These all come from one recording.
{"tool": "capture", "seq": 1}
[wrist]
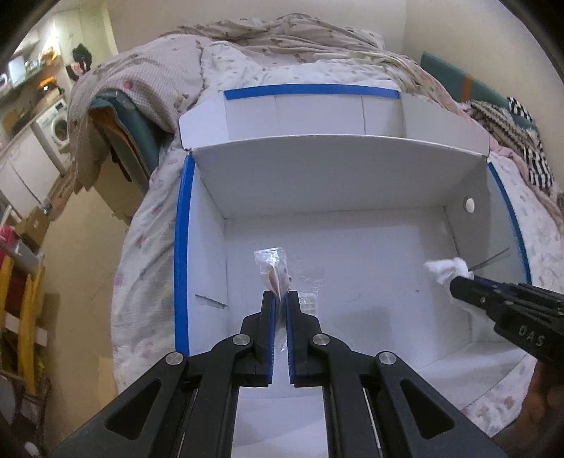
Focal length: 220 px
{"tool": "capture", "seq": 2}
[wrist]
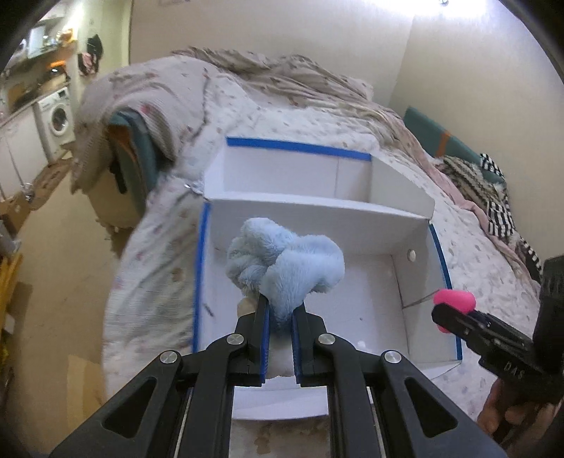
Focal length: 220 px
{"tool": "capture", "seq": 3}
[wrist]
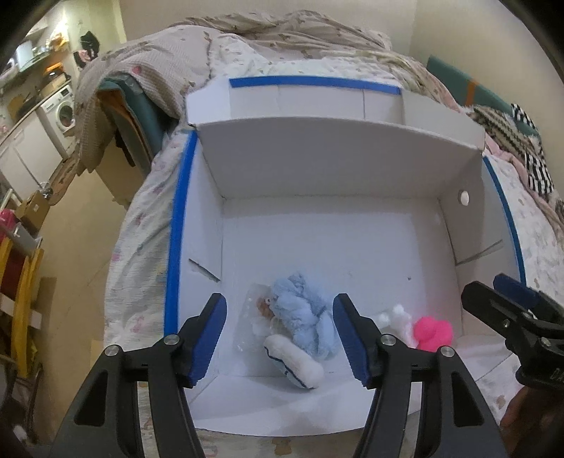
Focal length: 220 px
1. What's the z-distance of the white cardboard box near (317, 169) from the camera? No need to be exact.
222 mm
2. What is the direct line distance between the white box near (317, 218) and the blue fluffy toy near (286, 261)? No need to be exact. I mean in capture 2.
178 mm
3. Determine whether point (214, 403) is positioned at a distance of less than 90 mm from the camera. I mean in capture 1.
Yes
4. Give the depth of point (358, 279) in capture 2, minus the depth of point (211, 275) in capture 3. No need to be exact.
148 mm
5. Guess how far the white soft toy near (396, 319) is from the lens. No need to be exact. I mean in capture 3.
191 mm
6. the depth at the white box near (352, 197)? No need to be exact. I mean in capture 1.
238 mm
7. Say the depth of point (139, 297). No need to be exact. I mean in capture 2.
285 mm
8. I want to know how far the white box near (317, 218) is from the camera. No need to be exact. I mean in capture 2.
275 mm
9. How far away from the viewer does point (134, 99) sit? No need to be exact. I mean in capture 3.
293 mm
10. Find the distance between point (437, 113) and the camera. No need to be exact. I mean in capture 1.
236 mm
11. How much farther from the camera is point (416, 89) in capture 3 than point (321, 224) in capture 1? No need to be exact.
416 mm
